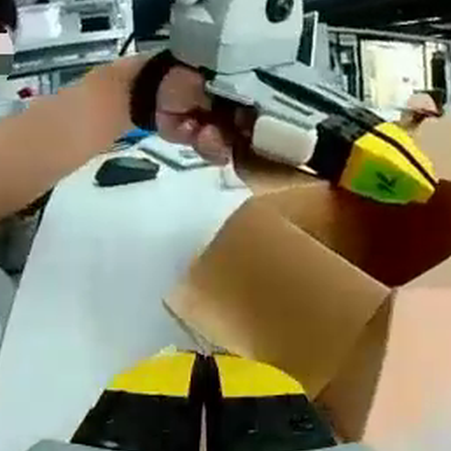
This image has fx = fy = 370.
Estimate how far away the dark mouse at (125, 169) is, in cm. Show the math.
Physical size ≈ 9.9 cm
Edge pixels: (96, 174), (158, 165)
Size in pixels = √((158 − 96)² + (174 − 165)²) = 63 px
Depth = focal length × physical size / size in pixels = 370 × 9.9 / 63 = 58.1 cm
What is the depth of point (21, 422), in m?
0.130
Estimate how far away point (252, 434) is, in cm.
6.4
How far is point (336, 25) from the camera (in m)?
4.857
